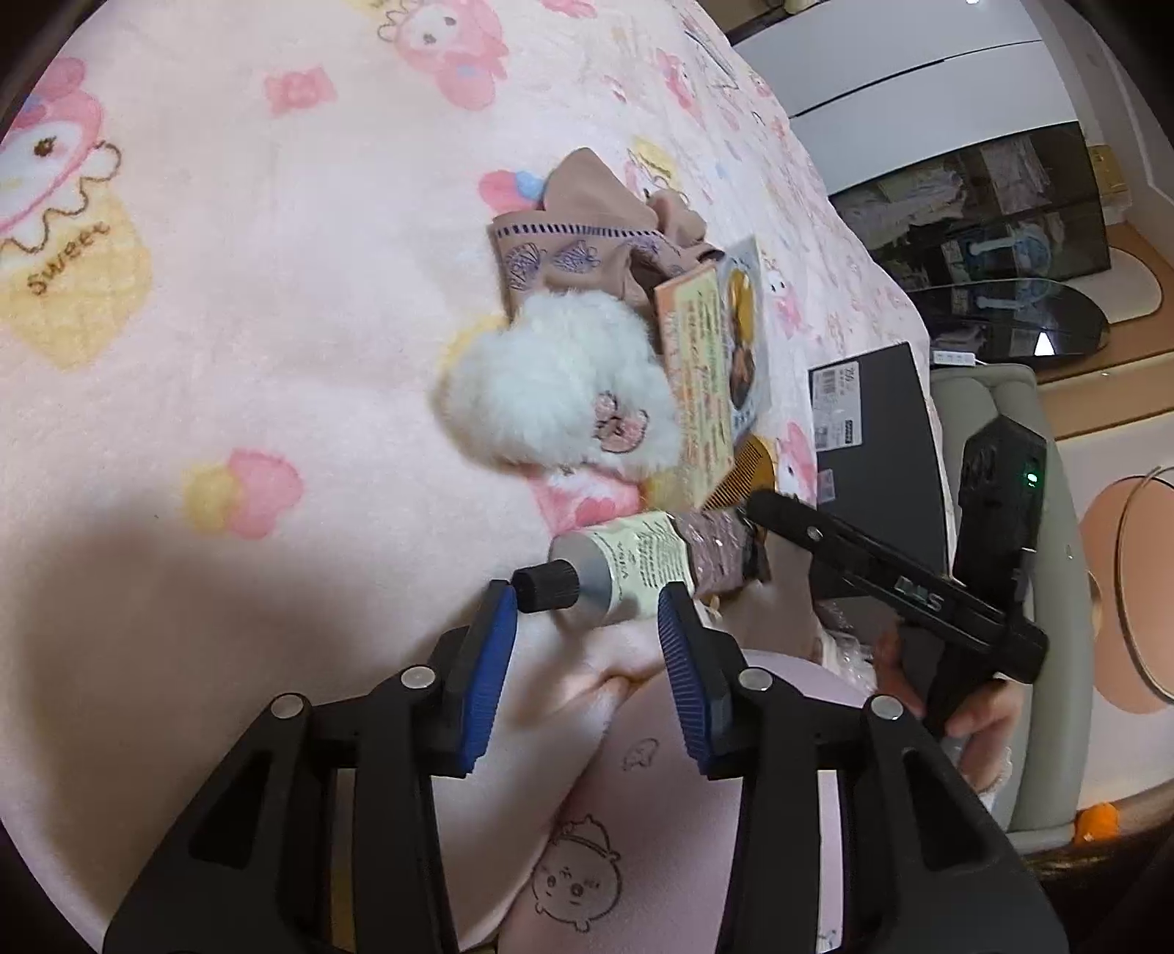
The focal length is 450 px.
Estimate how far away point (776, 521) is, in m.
0.20
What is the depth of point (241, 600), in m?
0.07
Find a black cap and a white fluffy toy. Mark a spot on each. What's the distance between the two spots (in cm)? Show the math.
Black cap: at (548, 584), depth ~ 11.7 cm
White fluffy toy: at (572, 385), depth ~ 12.2 cm
Difference in the image plane ~ 5.4 cm
Depth difference = 12.2 - 11.7 = 0.5 cm
Straight-line distance = sqrt(difference in the image plane**2 + depth difference**2) = sqrt(5.4**2 + 0.5**2) = 5.4 cm
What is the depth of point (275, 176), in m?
0.08
